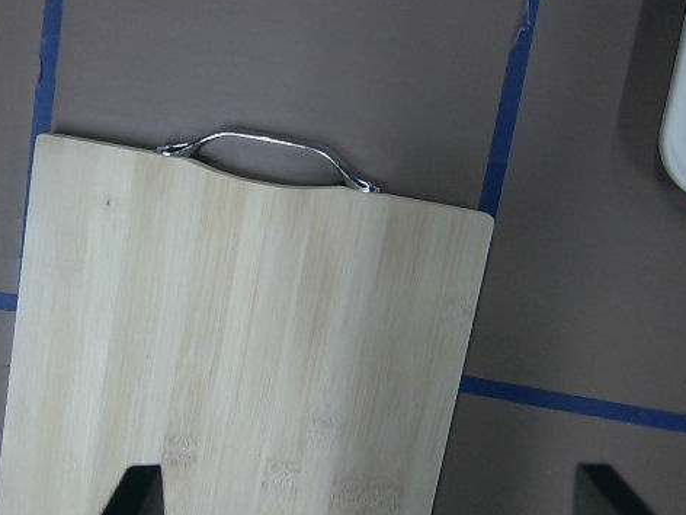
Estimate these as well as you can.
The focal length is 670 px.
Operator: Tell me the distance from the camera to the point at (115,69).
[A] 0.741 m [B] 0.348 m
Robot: B
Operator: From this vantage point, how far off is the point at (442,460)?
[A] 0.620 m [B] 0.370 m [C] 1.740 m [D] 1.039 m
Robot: B
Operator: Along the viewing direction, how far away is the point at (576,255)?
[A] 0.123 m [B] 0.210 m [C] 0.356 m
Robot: C
